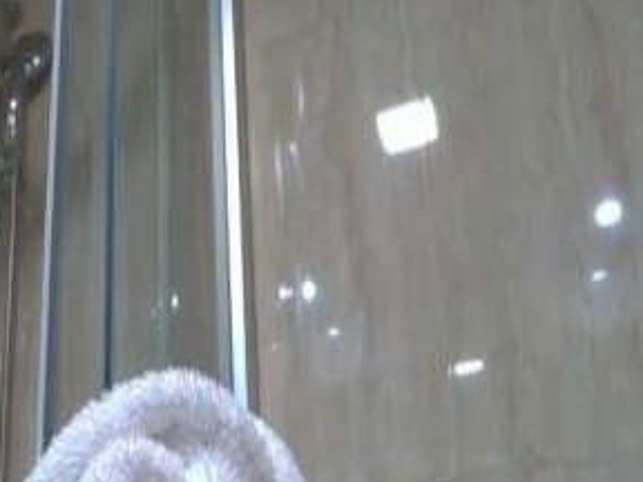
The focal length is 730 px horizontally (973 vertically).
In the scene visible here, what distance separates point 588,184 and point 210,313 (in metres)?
0.544

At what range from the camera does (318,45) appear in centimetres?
127.9

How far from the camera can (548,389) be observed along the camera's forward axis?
1018 mm

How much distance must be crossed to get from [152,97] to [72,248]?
0.312 meters

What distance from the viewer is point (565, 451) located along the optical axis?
991mm

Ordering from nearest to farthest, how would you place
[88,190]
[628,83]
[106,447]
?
[106,447] < [88,190] < [628,83]

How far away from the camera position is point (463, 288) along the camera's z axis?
1.085 metres

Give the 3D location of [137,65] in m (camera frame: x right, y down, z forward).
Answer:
(-0.258, -0.184, 0.999)

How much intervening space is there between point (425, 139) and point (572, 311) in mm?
286

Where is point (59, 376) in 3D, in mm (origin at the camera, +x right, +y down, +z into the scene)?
(-263, 101, 690)

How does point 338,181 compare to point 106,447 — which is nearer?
point 106,447

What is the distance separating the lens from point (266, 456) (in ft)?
0.653

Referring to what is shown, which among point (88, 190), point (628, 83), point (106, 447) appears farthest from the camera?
point (628, 83)

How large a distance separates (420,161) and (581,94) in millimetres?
223

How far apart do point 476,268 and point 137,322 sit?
49.5cm

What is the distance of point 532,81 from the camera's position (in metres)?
1.153

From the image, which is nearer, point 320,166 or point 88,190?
point 88,190

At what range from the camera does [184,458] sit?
189 mm

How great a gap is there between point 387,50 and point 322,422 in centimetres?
46.9

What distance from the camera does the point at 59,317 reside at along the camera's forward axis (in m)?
0.709

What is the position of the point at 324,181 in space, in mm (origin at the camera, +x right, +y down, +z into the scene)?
(-1, -69, 1194)

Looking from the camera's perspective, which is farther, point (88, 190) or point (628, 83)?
point (628, 83)

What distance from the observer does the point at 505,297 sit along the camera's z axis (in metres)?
1.068
